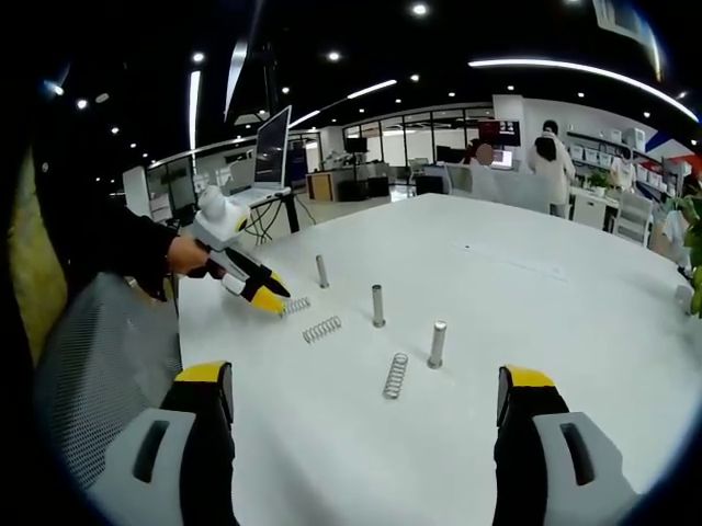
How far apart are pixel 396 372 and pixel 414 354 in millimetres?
33

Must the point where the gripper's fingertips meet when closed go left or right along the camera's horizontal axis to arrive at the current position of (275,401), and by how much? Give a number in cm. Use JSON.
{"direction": "left", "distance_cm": 9.2}

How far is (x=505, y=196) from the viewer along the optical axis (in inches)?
38.99

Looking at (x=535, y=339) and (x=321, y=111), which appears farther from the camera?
(x=321, y=111)

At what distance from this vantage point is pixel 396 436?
0.525 ft

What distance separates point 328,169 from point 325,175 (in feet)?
1.35

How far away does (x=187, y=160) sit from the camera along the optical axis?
4.28 m

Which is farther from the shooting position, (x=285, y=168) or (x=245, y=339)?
(x=285, y=168)

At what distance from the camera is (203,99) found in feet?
9.30

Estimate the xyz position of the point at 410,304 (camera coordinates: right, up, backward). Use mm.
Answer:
(73, -53, -334)

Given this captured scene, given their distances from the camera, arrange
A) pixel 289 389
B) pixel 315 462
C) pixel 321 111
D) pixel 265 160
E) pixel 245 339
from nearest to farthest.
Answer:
pixel 315 462 < pixel 289 389 < pixel 245 339 < pixel 265 160 < pixel 321 111

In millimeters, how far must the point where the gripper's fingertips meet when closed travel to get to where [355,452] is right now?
96

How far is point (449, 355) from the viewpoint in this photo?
23.7 cm

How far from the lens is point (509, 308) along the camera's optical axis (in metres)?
0.29

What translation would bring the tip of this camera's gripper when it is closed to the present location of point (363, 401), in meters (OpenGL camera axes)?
(-0.002, -0.068, -0.073)

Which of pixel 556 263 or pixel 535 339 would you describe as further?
pixel 556 263

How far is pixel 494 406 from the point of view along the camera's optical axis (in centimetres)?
16.7

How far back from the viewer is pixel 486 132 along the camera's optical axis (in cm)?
246.9

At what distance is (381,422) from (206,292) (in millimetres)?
438

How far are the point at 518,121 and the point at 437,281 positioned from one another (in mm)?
3173

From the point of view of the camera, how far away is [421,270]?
0.42m

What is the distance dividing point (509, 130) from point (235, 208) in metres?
3.34

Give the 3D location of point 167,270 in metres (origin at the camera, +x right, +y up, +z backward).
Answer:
(-0.283, -0.003, -0.252)

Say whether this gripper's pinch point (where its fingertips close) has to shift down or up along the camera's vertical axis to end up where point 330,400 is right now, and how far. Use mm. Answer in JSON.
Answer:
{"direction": "down", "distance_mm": 70}

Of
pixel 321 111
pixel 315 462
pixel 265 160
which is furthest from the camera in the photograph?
pixel 321 111

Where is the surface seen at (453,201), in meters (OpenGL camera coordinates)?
(0.418, 0.303, -0.967)

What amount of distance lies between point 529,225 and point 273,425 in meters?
0.83
